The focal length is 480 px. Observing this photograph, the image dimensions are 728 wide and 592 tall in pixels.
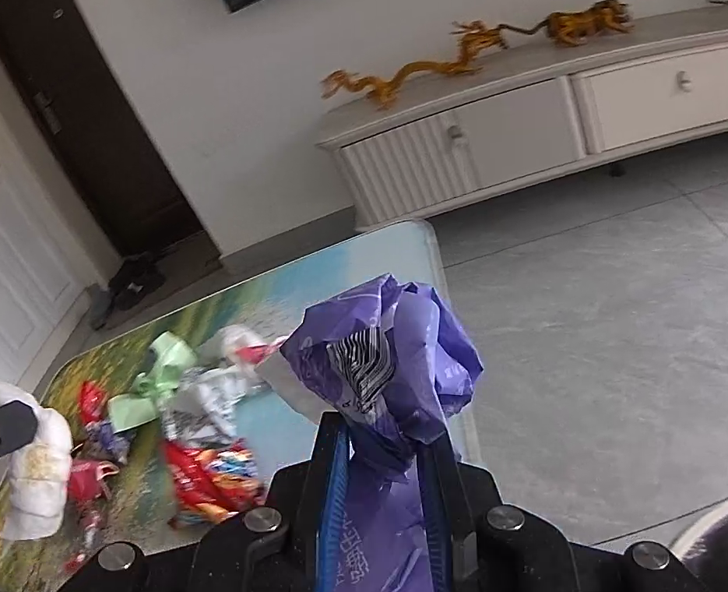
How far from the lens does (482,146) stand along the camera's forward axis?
1110 mm

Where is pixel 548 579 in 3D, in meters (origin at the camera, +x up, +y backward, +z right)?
(-0.043, -0.059, 0.027)

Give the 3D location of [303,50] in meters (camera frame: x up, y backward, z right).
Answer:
(0.705, -1.243, -0.178)

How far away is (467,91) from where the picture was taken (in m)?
1.029

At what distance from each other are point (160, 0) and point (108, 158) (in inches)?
47.74

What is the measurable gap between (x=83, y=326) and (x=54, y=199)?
0.685m

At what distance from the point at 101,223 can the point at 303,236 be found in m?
1.477

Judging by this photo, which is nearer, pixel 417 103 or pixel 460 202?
pixel 417 103

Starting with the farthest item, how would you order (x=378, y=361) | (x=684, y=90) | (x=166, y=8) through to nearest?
(x=166, y=8)
(x=684, y=90)
(x=378, y=361)

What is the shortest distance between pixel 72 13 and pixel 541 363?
2.423 meters

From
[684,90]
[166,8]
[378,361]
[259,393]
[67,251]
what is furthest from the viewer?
[67,251]

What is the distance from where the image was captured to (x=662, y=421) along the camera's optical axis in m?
0.647

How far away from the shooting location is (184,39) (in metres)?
1.235

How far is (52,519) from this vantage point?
159 mm

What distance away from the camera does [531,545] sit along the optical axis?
0.222 ft

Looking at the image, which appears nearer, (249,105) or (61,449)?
(61,449)

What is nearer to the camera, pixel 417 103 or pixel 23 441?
pixel 23 441

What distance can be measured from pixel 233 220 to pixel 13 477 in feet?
5.074

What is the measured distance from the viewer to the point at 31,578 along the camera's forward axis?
0.994 ft

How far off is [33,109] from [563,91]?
2.484 metres

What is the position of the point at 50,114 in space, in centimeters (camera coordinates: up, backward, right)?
(96.1, -199.6, -165.5)

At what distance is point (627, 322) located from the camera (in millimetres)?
835

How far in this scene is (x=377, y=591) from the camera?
9.2 cm
